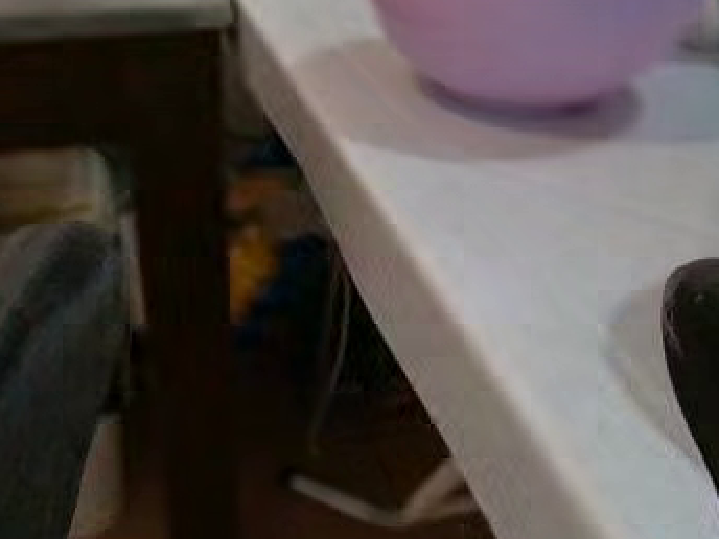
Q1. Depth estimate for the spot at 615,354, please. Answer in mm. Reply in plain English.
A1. The range from the camera to the spot at 615,354 is 210 mm.

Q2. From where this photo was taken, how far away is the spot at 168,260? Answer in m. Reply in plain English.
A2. The z-distance from the camera to the spot at 168,260 is 0.58 m.

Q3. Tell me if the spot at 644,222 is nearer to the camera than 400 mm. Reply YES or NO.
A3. YES

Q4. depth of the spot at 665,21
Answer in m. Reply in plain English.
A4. The spot at 665,21 sits 0.30 m from the camera.

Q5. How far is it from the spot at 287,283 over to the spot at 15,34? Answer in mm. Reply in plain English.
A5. The actual distance between the spot at 287,283 and the spot at 15,34 is close to 512 mm.

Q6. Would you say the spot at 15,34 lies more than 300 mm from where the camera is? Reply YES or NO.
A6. YES

